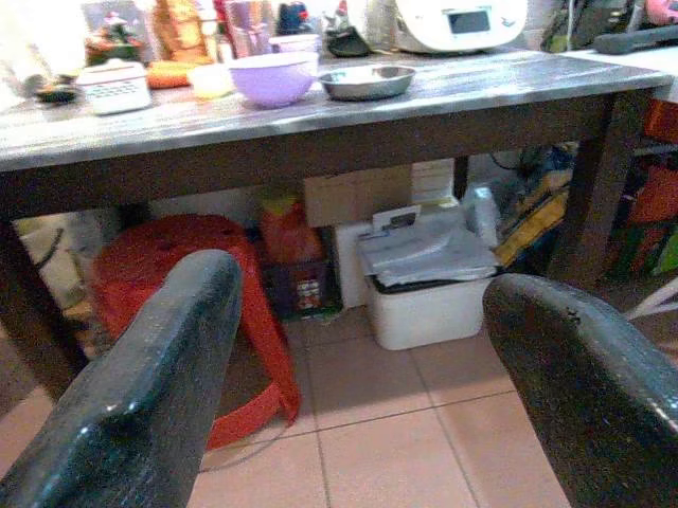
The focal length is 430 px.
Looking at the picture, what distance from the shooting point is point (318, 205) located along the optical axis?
3.781 ft

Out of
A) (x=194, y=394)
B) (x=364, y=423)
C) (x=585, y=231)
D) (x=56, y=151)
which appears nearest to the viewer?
(x=194, y=394)

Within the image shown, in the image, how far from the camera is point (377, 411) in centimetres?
100.3

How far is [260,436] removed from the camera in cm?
97.4

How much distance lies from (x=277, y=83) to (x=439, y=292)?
26.28 inches

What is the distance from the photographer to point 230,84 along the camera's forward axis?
775mm

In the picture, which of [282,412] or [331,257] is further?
[331,257]

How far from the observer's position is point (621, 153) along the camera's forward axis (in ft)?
2.347

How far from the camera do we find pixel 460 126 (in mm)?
639

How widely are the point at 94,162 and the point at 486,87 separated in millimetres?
575

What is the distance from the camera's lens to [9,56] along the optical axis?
1.019m

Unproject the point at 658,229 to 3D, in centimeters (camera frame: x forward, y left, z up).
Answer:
(117.4, -86.8, 6.7)

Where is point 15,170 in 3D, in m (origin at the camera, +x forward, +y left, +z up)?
(0.575, 0.441, 0.111)

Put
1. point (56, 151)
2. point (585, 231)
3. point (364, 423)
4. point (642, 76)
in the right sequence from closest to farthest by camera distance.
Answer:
1. point (56, 151)
2. point (642, 76)
3. point (585, 231)
4. point (364, 423)

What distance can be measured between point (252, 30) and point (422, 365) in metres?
0.858

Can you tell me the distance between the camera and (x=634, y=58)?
2.607 ft

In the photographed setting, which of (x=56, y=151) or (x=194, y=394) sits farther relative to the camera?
(x=56, y=151)

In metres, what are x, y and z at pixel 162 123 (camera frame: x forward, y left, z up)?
(0.632, 0.266, 0.192)

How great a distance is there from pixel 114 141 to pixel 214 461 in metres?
0.706

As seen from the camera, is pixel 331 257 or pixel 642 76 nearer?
pixel 642 76

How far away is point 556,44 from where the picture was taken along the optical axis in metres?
1.154

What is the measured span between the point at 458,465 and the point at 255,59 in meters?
0.864

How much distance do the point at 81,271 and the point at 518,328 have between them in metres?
1.283
